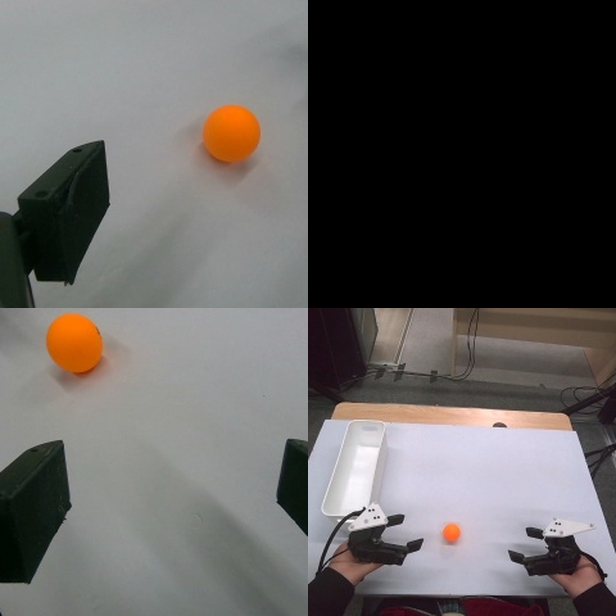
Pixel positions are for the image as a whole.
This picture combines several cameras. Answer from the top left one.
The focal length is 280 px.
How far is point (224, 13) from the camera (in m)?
0.37
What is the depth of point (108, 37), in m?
0.28
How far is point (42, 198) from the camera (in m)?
0.07
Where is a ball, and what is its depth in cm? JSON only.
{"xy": [231, 132], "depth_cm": 18.2}
